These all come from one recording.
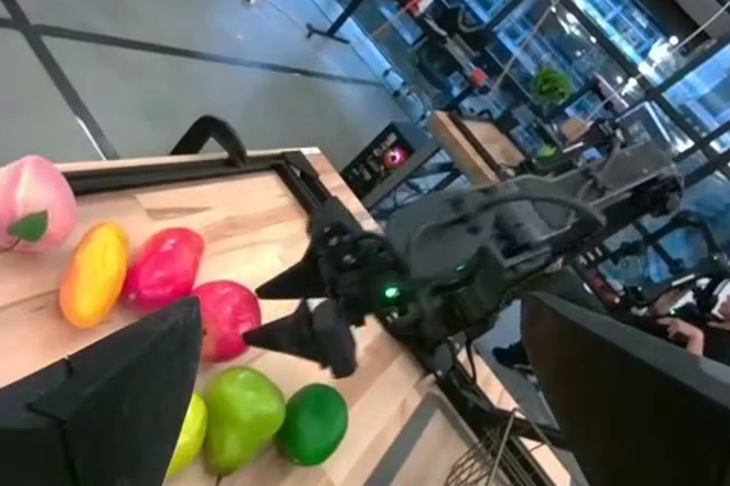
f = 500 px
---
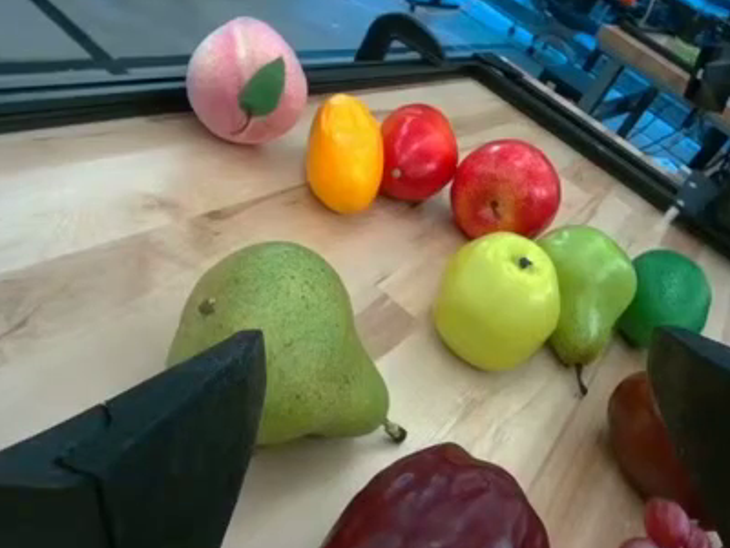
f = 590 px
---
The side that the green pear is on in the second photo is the right.
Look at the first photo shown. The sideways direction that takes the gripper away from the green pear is right.
